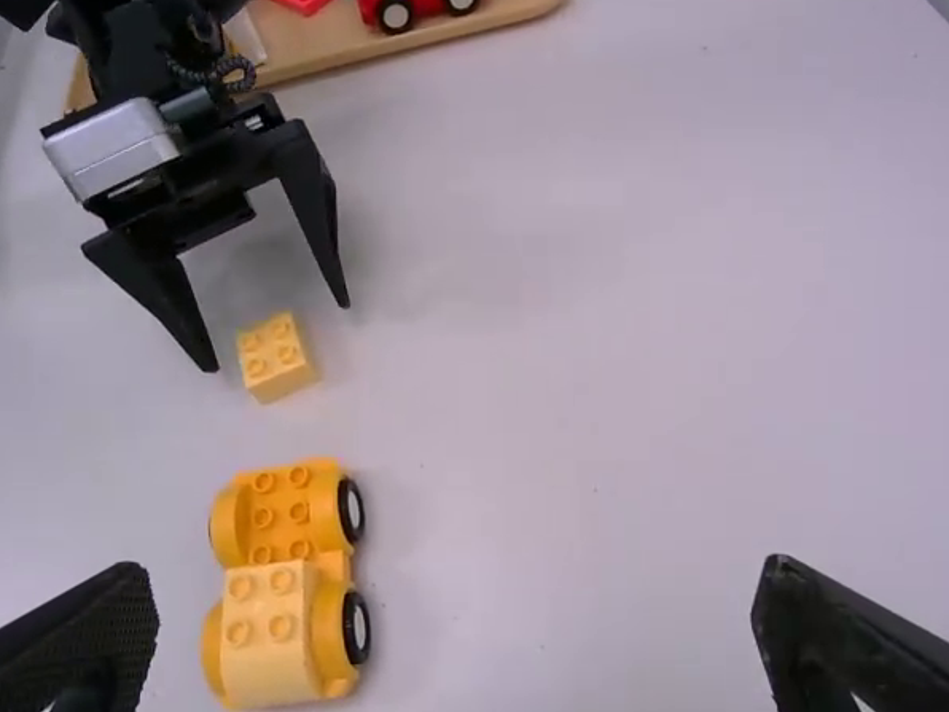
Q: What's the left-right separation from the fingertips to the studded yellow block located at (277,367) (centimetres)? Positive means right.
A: -8.5
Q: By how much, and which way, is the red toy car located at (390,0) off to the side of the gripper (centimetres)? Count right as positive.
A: -4.2
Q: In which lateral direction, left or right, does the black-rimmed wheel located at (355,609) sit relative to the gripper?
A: left
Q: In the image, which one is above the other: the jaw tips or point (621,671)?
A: the jaw tips
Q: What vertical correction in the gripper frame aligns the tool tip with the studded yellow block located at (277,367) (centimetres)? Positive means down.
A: 6.2
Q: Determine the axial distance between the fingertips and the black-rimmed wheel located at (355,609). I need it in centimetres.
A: 10.7
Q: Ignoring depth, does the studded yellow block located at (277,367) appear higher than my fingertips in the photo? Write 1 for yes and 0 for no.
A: 1
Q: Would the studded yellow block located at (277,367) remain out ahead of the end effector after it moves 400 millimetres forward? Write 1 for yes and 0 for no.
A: 0
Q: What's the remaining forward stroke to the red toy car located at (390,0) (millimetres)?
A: 421
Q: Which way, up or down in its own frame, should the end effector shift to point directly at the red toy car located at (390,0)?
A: up
